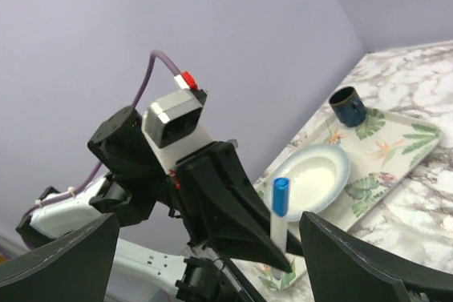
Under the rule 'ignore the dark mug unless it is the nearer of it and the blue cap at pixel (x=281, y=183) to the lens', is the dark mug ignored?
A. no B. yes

B

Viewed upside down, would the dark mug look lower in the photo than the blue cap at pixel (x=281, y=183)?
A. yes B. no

A

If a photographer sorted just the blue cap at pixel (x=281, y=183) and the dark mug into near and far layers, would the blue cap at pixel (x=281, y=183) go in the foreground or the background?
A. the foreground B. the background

A

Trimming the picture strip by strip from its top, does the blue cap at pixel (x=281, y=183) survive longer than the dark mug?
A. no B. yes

B

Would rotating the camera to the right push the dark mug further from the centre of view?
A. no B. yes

A

